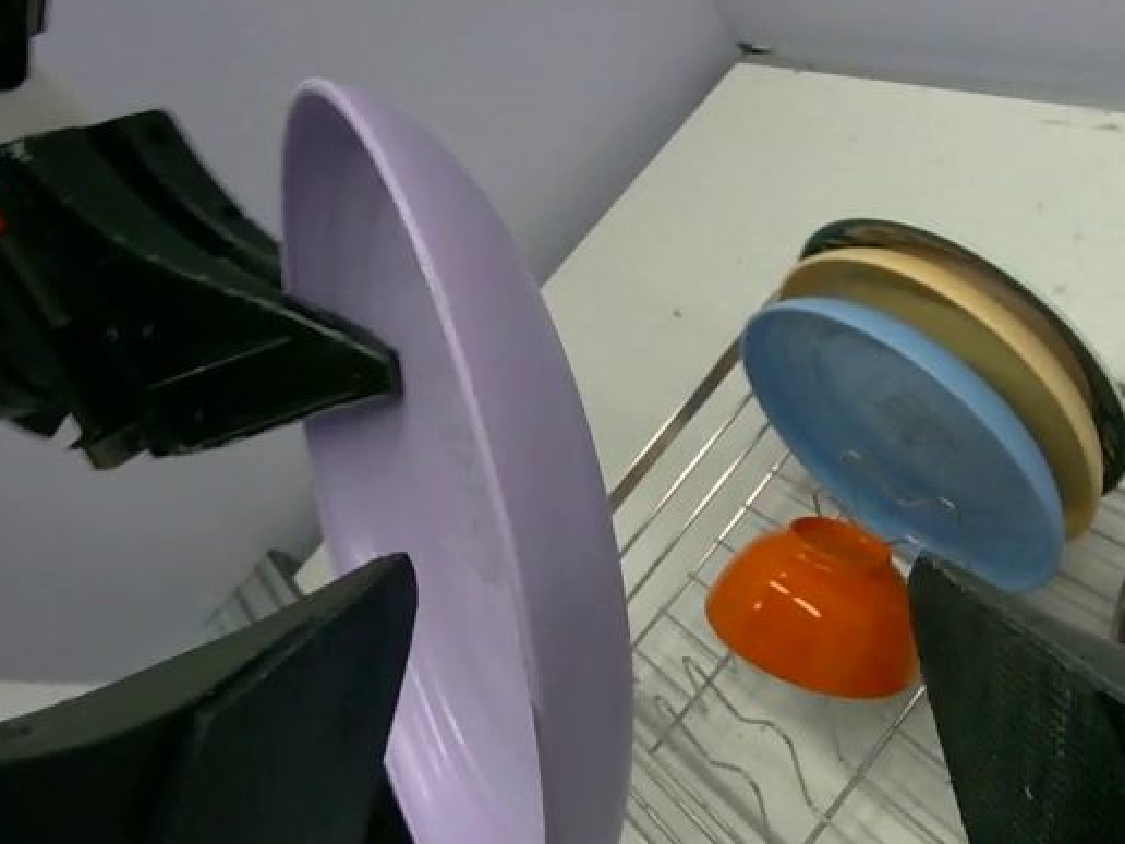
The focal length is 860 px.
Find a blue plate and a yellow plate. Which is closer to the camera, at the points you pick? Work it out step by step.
Blue plate: pixel (897, 428), depth ≈ 45.4 cm
Yellow plate: pixel (936, 299), depth ≈ 36.7 cm
Depths: 36.7 < 45.4
Closer: yellow plate
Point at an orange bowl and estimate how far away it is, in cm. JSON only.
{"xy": [809, 603], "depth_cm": 41.5}
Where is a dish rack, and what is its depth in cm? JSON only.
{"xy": [801, 810], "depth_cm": 47.2}
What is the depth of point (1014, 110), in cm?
67.7
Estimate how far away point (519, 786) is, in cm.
21.5
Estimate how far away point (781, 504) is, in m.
0.588
